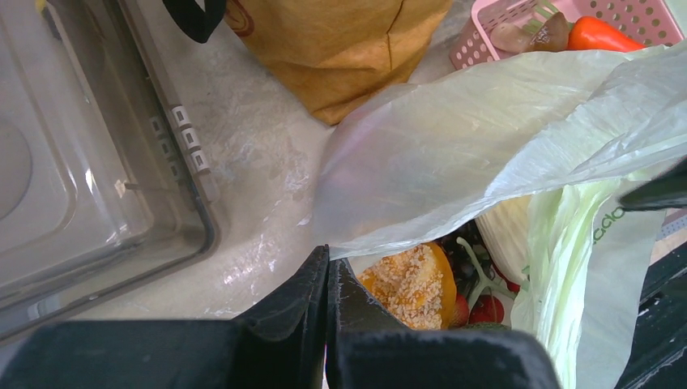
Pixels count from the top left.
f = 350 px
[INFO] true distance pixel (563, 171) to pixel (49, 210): 9in.
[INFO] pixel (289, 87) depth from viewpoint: 15in.
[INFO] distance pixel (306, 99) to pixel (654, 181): 12in.
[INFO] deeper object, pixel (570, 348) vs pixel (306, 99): Pixel (306, 99).
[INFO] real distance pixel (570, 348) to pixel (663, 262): 17in.
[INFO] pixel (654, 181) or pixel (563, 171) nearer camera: Pixel (563, 171).
